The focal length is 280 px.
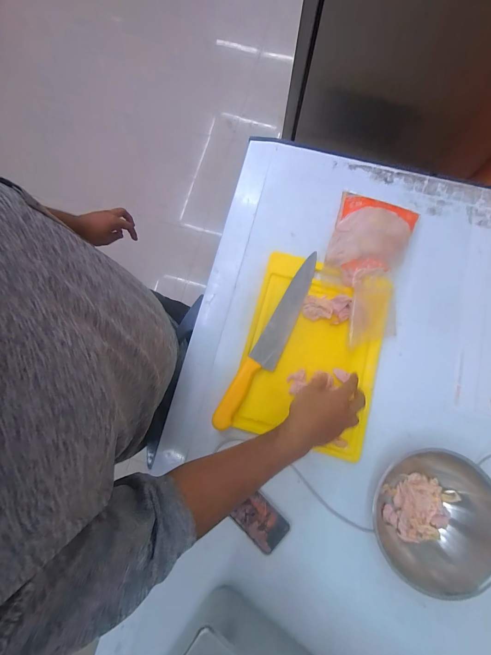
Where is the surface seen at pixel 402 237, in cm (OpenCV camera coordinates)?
(29.8, -17.1, 53.3)

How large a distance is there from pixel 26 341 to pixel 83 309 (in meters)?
0.075

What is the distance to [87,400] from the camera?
24.5 cm

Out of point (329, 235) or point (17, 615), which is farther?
point (329, 235)

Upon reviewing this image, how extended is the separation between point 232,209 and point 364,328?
365 millimetres

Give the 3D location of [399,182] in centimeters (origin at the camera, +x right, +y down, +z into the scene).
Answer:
(33.7, -31.7, 61.3)

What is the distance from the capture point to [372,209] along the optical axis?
21.75 inches

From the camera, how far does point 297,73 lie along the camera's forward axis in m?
1.047

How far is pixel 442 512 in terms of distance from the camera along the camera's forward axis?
0.466m

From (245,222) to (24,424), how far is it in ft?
1.693

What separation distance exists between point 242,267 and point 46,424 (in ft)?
1.427

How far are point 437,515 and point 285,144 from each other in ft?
2.541

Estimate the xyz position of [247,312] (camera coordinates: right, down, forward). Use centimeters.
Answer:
(0.3, -2.9, 55.0)

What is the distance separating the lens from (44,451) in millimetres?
207

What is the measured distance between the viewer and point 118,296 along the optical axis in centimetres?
33.8

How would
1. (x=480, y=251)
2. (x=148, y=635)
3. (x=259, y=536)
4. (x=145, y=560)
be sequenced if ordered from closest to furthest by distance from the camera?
(x=145, y=560) → (x=259, y=536) → (x=148, y=635) → (x=480, y=251)

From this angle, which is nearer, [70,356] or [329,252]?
[70,356]

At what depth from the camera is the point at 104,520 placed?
276 millimetres

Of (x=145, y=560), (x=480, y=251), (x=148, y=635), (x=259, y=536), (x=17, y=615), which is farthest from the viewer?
(x=480, y=251)

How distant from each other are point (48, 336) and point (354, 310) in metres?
0.463

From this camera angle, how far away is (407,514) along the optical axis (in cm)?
48.3

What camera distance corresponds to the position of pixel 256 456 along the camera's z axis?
1.415ft

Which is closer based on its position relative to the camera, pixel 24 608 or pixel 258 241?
pixel 24 608
